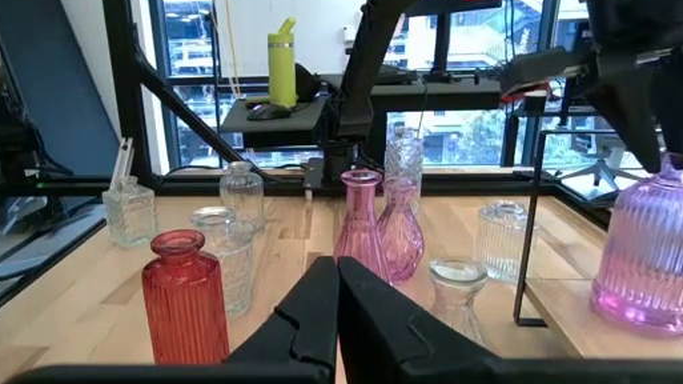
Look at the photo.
Before approaching the wooden board located at column 73, row 319, how far must I move horizontally and vertically to be lined up?
1) left by 0.237 m, then down by 0.207 m
2) right by 0.237 m, then down by 0.207 m
3) left by 0.237 m, then up by 0.207 m
4) right by 0.237 m, then up by 0.207 m

1

Should the end effector go left or right so it's aligned with the red vase located at column 180, row 278?
1) left
2) right

1

How far should the fingers shift up or down, in the wrist frame, to be in line with the red vase located at column 180, row 278?
1) down by 0.087 m
2) up by 0.087 m

1

Distance, please: fingertips to the ribbed pink vase located at column 659, row 247.
1) 0.578 m
2) 0.295 m
3) 1.132 m

2

Find the depth of the wooden board located at column 73, row 319.
1) 0.622 m
2) 0.297 m
3) 0.430 m
4) 0.901 m

3

